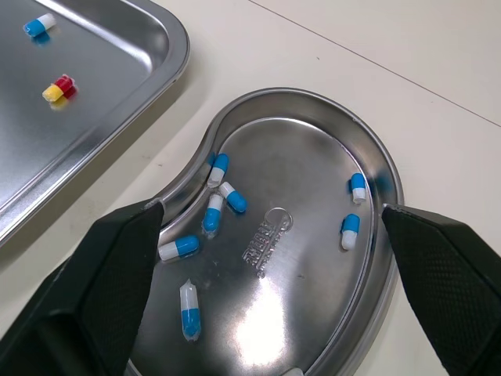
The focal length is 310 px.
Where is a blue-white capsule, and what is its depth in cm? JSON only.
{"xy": [352, 221], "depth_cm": 16.7}
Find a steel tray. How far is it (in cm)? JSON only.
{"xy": [311, 313], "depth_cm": 15.1}
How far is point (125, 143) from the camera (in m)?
0.181
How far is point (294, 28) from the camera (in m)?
0.252
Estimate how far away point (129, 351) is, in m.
0.069
